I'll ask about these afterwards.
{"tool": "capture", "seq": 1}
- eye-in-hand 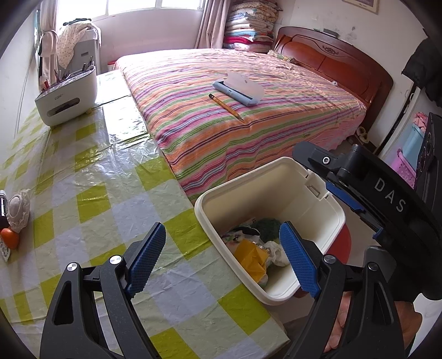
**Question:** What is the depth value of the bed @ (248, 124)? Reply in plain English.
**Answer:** It's about 0.384 meters away.

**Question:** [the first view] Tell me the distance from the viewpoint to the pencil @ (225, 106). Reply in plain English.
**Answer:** Estimated at 0.396 meters.

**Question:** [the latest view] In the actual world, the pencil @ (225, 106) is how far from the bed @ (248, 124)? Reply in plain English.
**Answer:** I'd say 0.076 meters.

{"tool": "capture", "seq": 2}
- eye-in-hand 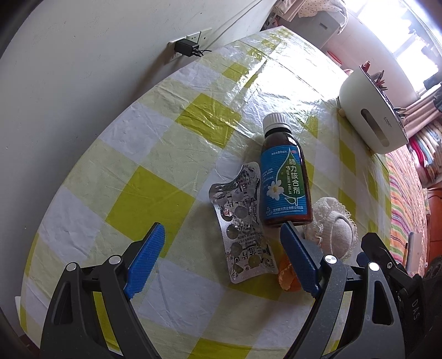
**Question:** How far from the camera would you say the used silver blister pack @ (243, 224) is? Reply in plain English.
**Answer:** Around 0.140 meters.

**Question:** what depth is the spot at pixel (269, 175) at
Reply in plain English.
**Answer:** I'd estimate 0.138 meters.

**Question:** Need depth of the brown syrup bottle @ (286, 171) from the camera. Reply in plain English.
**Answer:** The brown syrup bottle @ (286, 171) sits about 0.130 meters away.

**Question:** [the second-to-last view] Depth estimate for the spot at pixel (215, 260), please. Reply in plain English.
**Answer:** Close to 0.178 meters.

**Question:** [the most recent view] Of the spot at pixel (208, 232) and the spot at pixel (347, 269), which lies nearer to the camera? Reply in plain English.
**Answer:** The spot at pixel (347, 269) is the nearer one.

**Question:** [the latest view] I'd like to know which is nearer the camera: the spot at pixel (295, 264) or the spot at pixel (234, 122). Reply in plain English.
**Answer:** The spot at pixel (295, 264) is nearer the lens.

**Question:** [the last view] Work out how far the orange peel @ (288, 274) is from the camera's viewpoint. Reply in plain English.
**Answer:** Roughly 0.121 meters from the viewpoint.

